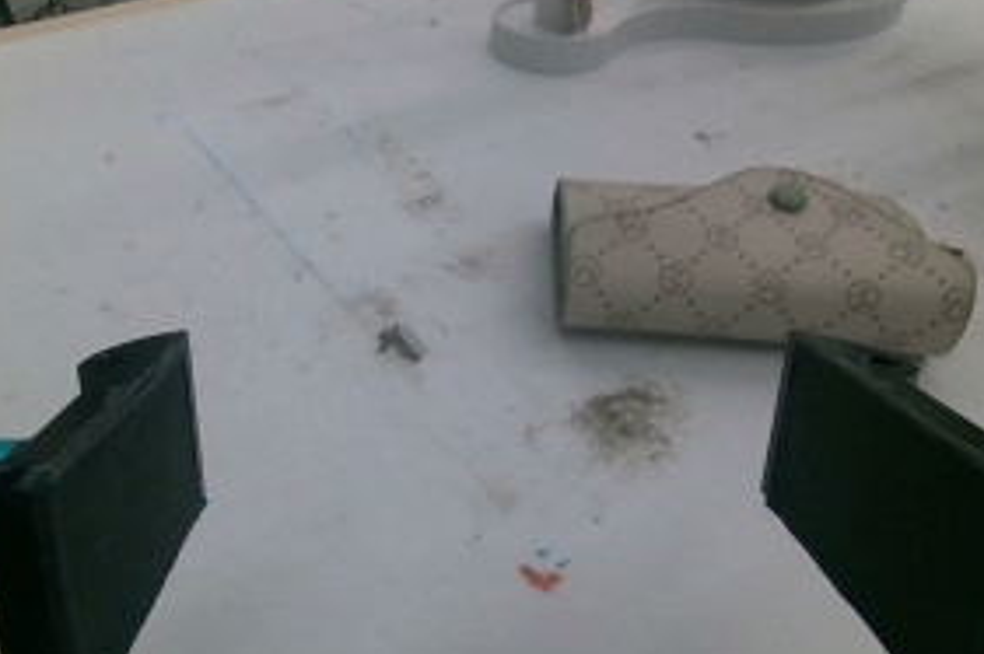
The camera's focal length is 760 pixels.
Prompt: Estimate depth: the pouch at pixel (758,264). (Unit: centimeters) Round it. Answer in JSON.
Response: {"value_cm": 20}

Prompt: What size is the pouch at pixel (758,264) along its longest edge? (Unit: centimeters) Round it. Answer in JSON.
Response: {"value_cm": 11}

